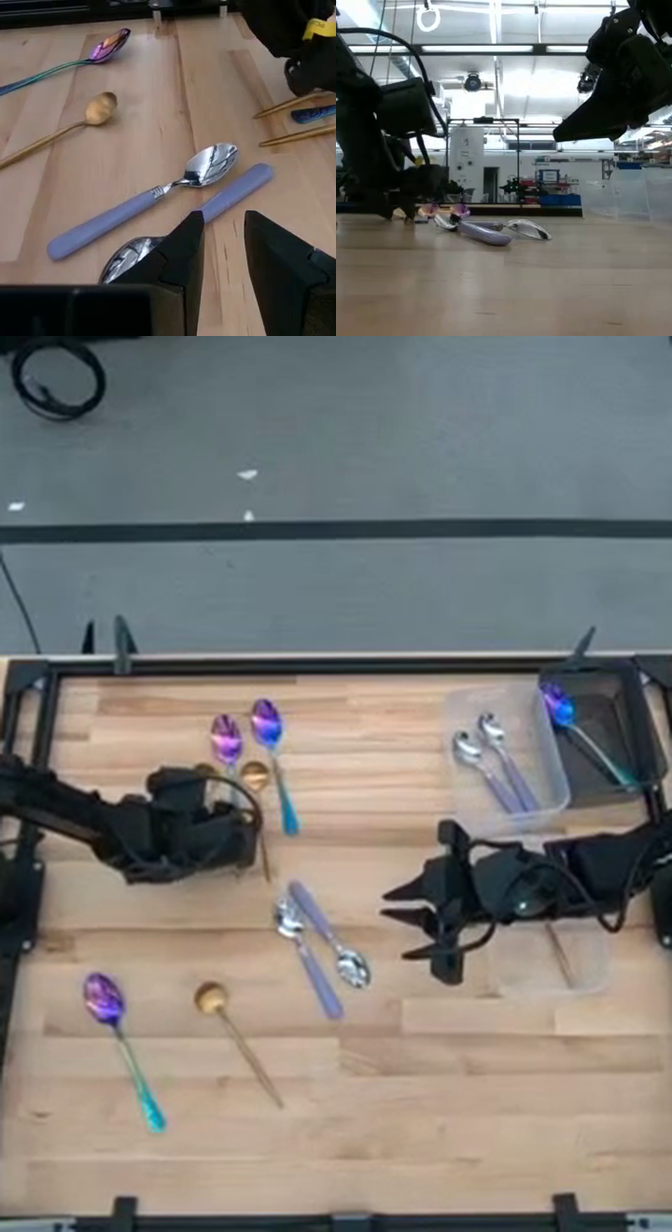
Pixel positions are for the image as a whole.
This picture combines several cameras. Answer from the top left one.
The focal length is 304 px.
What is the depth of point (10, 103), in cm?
34.8
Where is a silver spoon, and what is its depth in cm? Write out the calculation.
Location: (206, 167)
Edges: (47, 246), (236, 152)
Size in the image = sqrt((236 - 47)^2 + (246 - 152)^2) = 211 px
Actual size ≈ 16.3 cm
Depth = focal length * actual size / size in the image = 304 * 16.3 / 211 = 23.5 cm
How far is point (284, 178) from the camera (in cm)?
26.2
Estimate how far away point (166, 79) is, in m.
0.373
